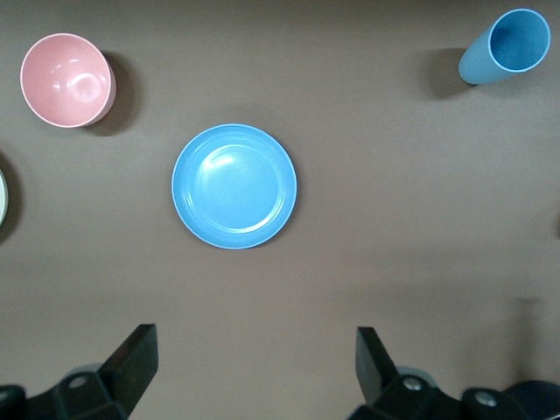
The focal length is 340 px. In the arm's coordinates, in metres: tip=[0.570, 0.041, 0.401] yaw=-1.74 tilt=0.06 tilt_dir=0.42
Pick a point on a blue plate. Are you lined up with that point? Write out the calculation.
Blue plate: at (234, 184)
Where the gripper would land: (281, 230)
Gap right in the image ≈ -0.076 m
Gap up in the image ≈ 0.079 m
Image right, in the arm's axes = (cos(yaw), sin(yaw)) = (cos(-1.74), sin(-1.74)) = (-0.168, -0.986)
Image up, in the arm's axes = (-sin(yaw), cos(yaw)) = (0.986, -0.168)
Move = gap right × image right + gap up × image up = -0.076 × (-0.168, -0.986) + 0.079 × (0.986, -0.168) = (0.091, 0.062) m
Target = tip + move = (0.570, 0.041) + (0.091, 0.062) = (0.661, 0.103) m
Distance to move = √(0.091² + 0.062²) = 0.110 m
Lined up (within 0.02 m)? 0.110 ≥ 0.02, so no
